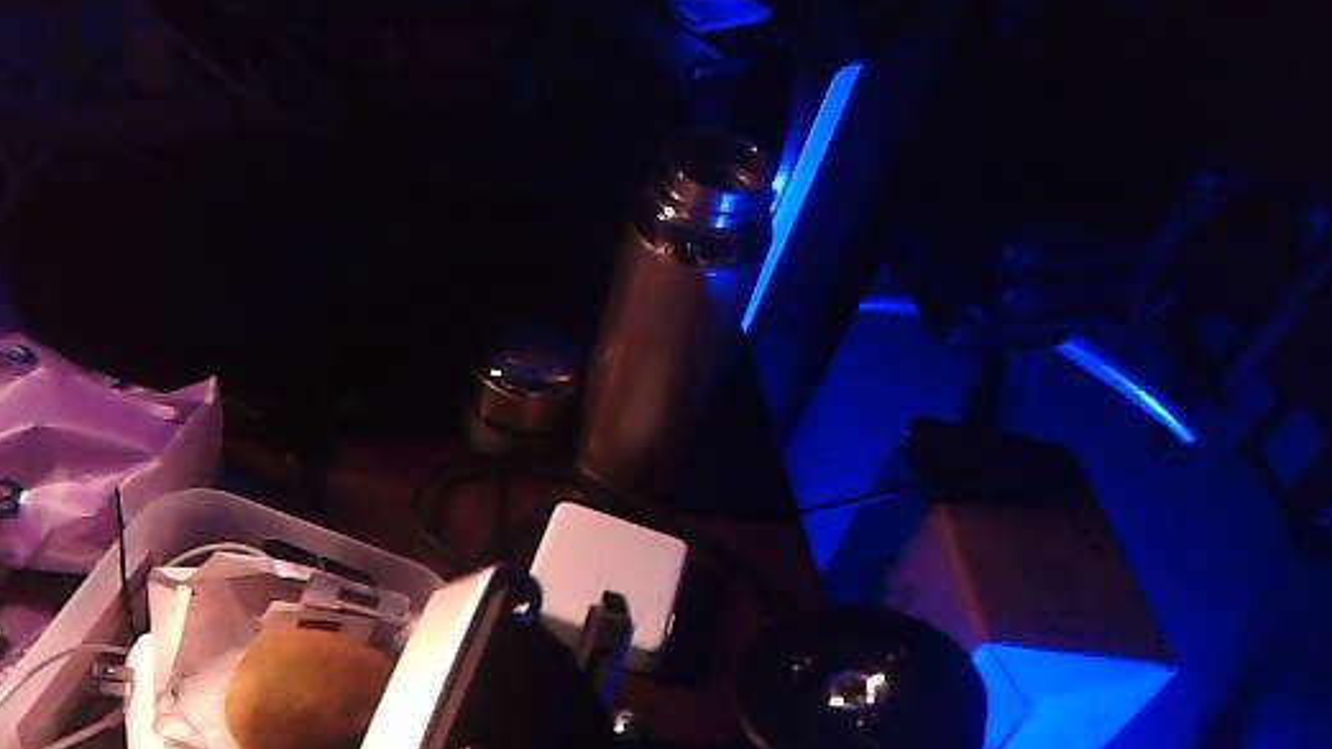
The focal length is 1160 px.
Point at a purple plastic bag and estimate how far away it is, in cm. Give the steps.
Location: (1, 448)
Edge pixels: (10, 562), (63, 359)
Span in the image = √((63 − 10)² + (562 − 359)²) = 210 px
Real span ≈ 9.8 cm
Depth = focal length × real span / span in the image = 1160 × 9.8 / 210 = 54.1 cm
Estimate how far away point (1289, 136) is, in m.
1.611
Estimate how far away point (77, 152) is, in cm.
80.7
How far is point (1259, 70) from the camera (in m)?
1.711
